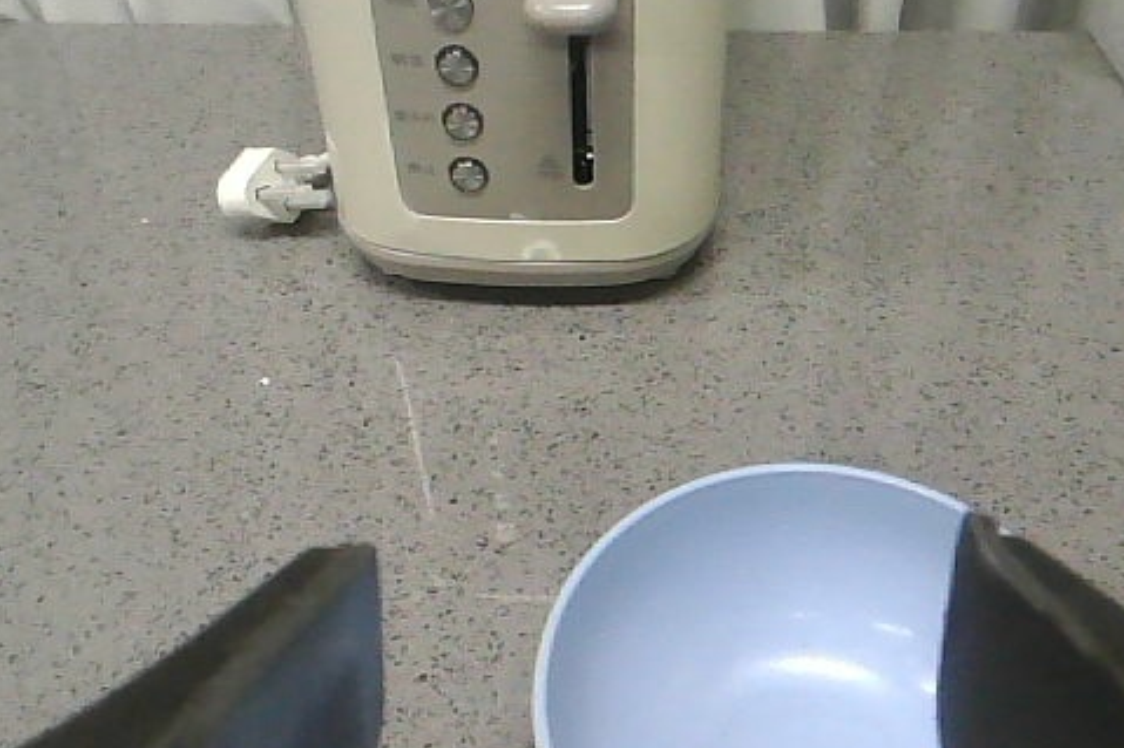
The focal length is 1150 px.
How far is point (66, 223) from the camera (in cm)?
49.0
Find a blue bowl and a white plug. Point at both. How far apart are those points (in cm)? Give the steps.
Blue bowl: at (737, 662), depth ~ 31.3 cm
White plug: at (268, 181), depth ~ 47.3 cm
Offset in the image plane ~ 23.7 cm
Depth offset = 47.3 - 31.3 = 16.0 cm
Total distance = sqrt(offset in the image plane**2 + depth offset**2) = sqrt(23.7**2 + 16.0**2) = 28.6 cm
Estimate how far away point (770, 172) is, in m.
0.531
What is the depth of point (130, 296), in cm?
45.3
